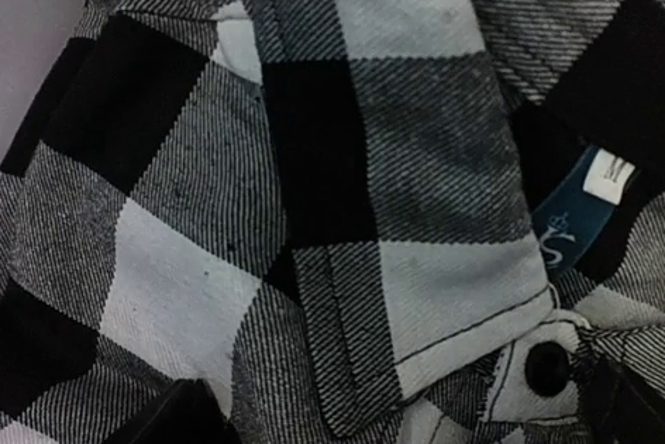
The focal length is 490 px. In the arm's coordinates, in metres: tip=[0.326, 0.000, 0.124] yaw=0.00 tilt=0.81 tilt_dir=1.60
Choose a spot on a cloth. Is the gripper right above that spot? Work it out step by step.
Cloth: at (352, 44)
Where the gripper would land: (392, 410)
Error right in the image ≈ -0.004 m
Error up in the image ≈ 0.063 m
Image right, in the arm's axes = (cos(yaw), sin(yaw)) = (cos(0.00), sin(0.00)) = (1.000, 0.000)
Image up, in the arm's axes = (-sin(yaw), cos(yaw)) = (0.000, 1.000)
Move = error right × image right + error up × image up = -0.004 × (1.000, 0.000) + 0.063 × (0.000, 1.000) = (-0.004, 0.063) m
Target = tip + move = (0.326, 0.000) + (-0.004, 0.063) = (0.322, 0.063) m
Length of the move = √((-0.004)² + 0.063²) = 0.063 m
Lined up (within 0.02 m)? 0.063 ≥ 0.02, so no
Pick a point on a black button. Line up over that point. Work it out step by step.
Black button: at (547, 365)
Where the gripper would land: (392, 410)
Error right in the image ≈ 0.033 m
Error up in the image ≈ 0.008 m
Image right, in the arm's axes = (cos(yaw), sin(yaw)) = (cos(0.00), sin(0.00)) = (1.000, 0.000)
Image up, in the arm's axes = (-sin(yaw), cos(yaw)) = (0.000, 1.000)
Move = error right × image right + error up × image up = 0.033 × (1.000, 0.000) + 0.008 × (0.000, 1.000) = (0.033, 0.008) m
Target = tip + move = (0.326, 0.000) + (0.033, 0.008) = (0.359, 0.008) m
Length of the move = √(0.033² + 0.008²) = 0.034 m
Lined up already (within 0.02 m)? 0.034 ≥ 0.02, so no
